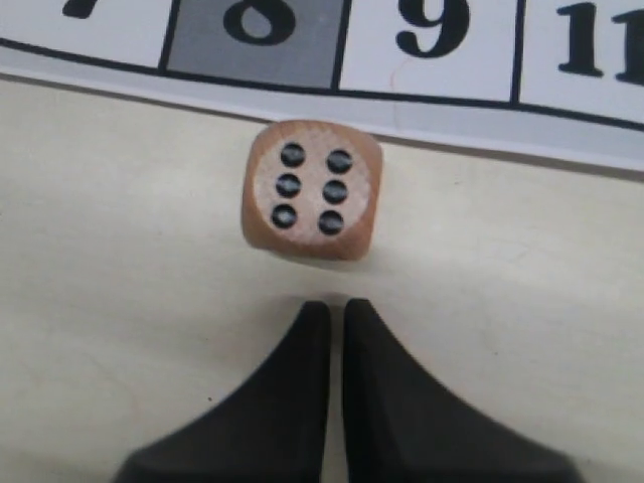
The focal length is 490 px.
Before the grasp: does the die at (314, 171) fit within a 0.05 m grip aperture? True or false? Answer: True
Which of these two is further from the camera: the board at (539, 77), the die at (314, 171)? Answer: board
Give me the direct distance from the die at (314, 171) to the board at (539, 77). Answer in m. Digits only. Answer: 0.071
